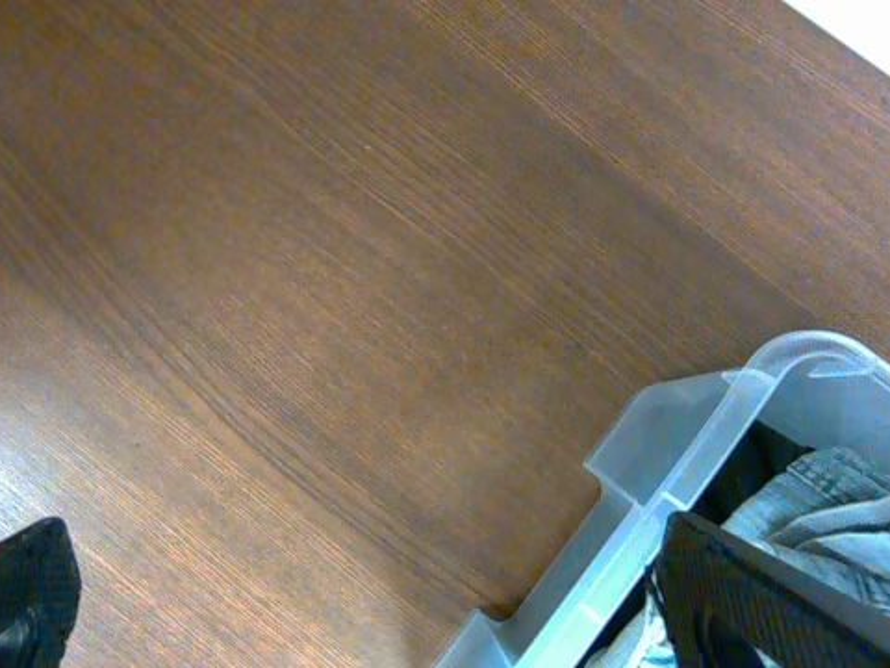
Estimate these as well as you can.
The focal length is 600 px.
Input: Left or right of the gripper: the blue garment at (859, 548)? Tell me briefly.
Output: Right, I think.
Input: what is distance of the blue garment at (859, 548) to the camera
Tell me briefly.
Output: 31.5 cm from the camera.
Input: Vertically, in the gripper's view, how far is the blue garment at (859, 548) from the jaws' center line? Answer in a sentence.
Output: The blue garment at (859, 548) is 16.8 cm down.
